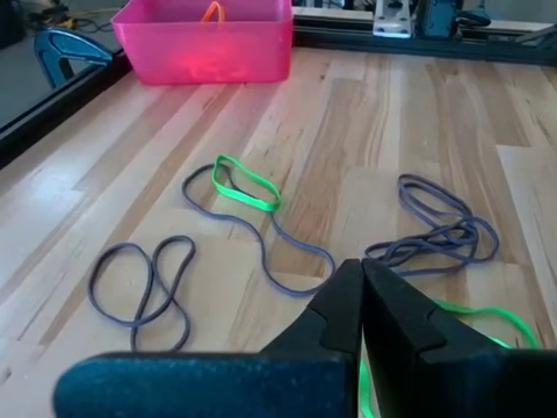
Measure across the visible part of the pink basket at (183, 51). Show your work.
True span ≈ 17.3 cm
Edges: (120, 42), (290, 42)
Span in the image = 290 − 120 = 170 px
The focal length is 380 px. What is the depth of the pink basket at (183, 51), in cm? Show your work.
Depth = focal length × true span ÷ span in the image = 380 × 17.3 ÷ 170 = 38.7 cm
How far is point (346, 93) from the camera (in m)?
0.410
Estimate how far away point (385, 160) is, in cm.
32.0
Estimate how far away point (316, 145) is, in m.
0.336
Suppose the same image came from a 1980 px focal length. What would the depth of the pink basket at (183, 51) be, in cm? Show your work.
Depth = focal length × true span ÷ span in the image = 1980 × 17.3 ÷ 170 = 201.5 cm
